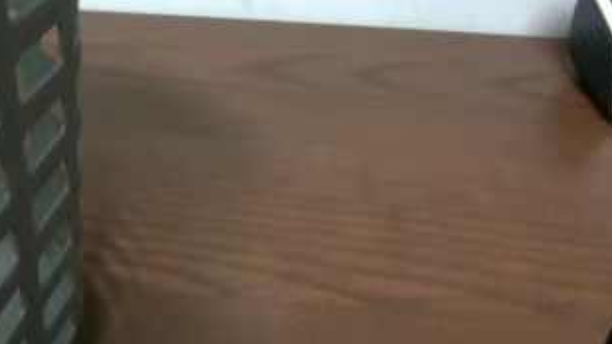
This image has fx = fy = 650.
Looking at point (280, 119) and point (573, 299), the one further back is point (280, 119).
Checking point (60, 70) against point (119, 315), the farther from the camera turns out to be point (119, 315).
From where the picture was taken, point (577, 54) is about 533mm away.
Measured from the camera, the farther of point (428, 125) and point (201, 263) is point (428, 125).
